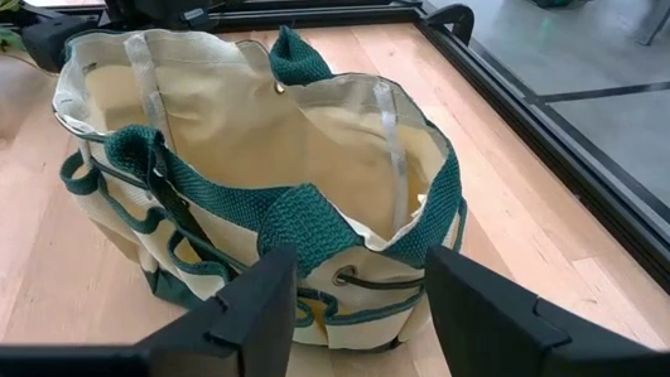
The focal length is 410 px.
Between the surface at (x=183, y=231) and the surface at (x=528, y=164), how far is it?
about 322 millimetres
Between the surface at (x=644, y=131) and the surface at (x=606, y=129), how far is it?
about 178 millimetres
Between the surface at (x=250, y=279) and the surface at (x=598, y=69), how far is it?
about 2879 millimetres
